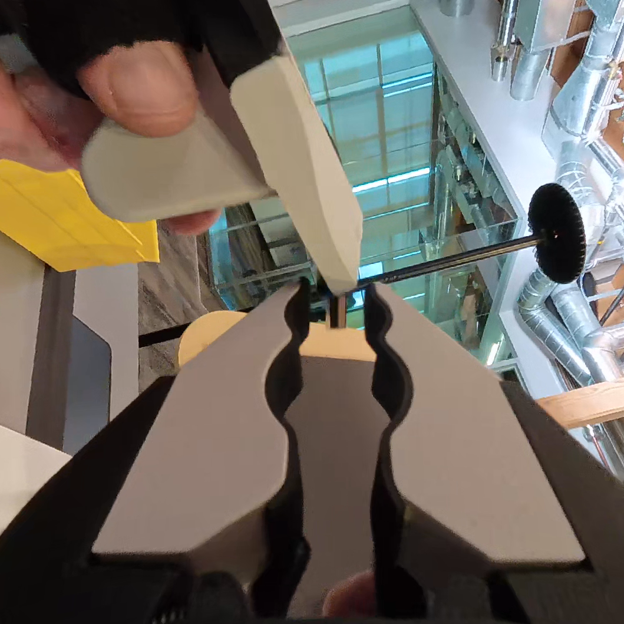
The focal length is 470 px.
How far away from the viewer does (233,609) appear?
0.06 m

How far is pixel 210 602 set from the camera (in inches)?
2.22

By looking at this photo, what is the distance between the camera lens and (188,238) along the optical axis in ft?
12.15

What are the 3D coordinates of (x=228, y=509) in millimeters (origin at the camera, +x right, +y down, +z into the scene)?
(-12, 29, 68)

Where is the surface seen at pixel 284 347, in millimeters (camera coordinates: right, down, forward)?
(-5, 8, 103)

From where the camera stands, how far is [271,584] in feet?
0.96

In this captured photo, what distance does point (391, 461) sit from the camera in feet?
0.25

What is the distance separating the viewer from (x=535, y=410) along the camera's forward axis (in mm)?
84

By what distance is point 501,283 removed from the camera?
160.17 inches

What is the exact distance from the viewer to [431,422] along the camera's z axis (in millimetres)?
82

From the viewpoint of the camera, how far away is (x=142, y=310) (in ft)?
8.33

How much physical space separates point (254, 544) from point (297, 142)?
8.2 centimetres

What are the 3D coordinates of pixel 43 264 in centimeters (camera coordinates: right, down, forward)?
(-26.6, -4.4, 49.6)
